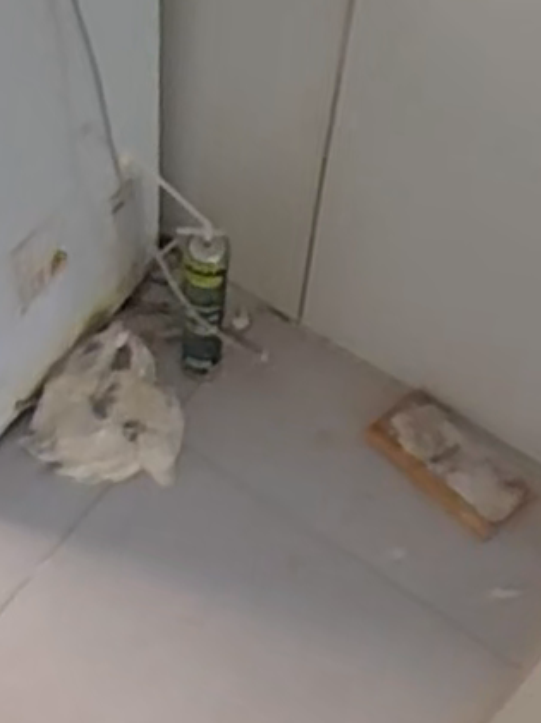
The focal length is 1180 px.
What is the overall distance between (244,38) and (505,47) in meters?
0.35

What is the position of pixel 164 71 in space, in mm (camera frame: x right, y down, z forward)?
(-154, -415, 1694)

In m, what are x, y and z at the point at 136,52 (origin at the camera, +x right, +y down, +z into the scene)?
(-0.186, -0.427, 1.634)

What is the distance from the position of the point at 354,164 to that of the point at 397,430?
16.37 inches

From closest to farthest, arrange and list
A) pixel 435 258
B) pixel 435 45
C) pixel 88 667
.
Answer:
pixel 435 45
pixel 88 667
pixel 435 258

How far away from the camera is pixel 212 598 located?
165.3 cm

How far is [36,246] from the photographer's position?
1.55 meters

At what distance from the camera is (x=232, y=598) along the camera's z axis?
166.2 centimetres

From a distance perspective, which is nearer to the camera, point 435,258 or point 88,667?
point 88,667

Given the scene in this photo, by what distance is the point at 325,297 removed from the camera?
1.86 metres

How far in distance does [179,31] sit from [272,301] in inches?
18.67

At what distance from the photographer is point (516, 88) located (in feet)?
4.75

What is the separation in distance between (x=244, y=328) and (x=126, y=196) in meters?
0.34

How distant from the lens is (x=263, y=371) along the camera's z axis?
6.136 feet

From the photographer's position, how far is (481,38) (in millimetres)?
1391

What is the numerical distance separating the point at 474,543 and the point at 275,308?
49.1cm

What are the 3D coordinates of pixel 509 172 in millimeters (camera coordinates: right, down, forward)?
(309, -246, 1575)

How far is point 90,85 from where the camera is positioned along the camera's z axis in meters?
1.42

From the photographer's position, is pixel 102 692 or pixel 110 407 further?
pixel 110 407

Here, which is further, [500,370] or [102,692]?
[500,370]

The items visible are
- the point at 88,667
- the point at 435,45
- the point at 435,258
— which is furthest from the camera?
the point at 435,258

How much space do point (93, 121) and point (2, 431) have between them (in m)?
0.53

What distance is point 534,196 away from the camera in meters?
1.59
